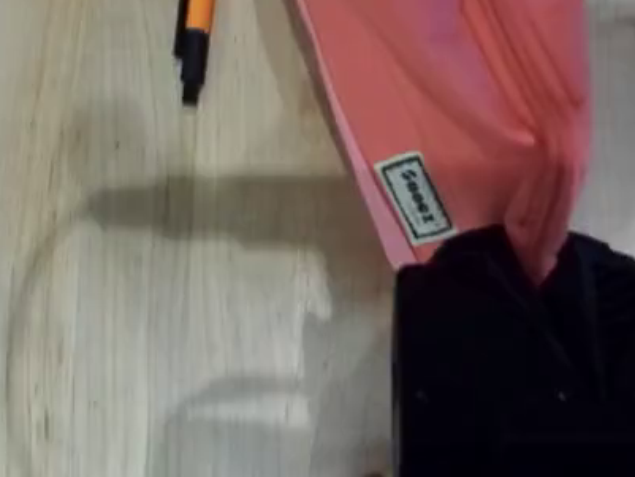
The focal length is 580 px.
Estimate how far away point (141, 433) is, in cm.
24.2
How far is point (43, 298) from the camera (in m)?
0.24
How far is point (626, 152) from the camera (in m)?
0.28
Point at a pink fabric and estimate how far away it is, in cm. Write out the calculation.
Pixel: (472, 94)
Edges: (328, 93), (588, 93)
Apparent size = 588 - 328 = 260 px
Real size ≈ 8.7 cm
Distance = focal length × real size / apparent size = 580 × 8.7 / 260 = 19.4 cm
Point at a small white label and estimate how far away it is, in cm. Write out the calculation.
Pixel: (403, 170)
Edges: (395, 208), (434, 190)
Apparent size = √((434 - 395)² + (208 - 190)²) = 43 px
Real size ≈ 1.6 cm
Distance = focal length × real size / apparent size = 580 × 1.6 / 43 = 21.6 cm
